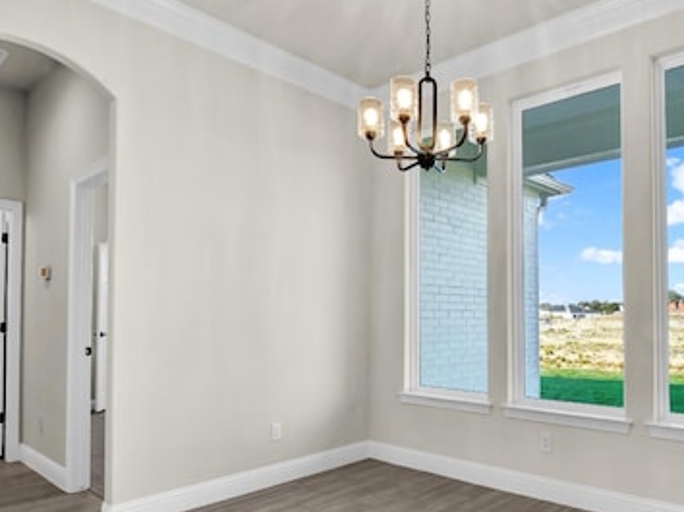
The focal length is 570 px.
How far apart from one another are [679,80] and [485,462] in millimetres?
2857

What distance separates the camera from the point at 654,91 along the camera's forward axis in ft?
10.8

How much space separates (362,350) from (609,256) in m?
2.25

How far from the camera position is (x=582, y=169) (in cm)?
376

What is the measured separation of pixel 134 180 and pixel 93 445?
3266mm

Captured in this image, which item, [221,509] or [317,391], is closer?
[221,509]

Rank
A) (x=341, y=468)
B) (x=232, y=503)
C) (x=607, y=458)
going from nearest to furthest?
(x=607, y=458), (x=232, y=503), (x=341, y=468)

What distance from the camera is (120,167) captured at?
3.66 m

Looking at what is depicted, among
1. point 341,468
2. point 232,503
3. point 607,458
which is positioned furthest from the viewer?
point 341,468

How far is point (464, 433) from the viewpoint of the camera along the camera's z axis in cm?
408

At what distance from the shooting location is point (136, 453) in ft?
11.7

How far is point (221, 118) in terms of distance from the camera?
4.14 m

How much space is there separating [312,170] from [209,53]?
1.08 m

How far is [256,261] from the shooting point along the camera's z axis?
4.25 metres

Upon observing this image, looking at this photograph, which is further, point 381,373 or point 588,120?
point 381,373

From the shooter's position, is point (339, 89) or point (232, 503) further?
point (339, 89)

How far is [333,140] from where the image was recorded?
15.8ft

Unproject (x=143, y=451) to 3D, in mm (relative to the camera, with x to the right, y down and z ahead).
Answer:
(-1167, 1197, 3587)

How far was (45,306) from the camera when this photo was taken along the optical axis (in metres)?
4.92

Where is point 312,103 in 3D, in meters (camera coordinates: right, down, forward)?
(-0.19, -1.19, 4.70)

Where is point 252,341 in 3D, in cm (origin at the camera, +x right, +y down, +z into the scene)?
(-61, 62, 417)

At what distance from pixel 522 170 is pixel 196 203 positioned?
89.9 inches

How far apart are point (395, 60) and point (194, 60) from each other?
145cm
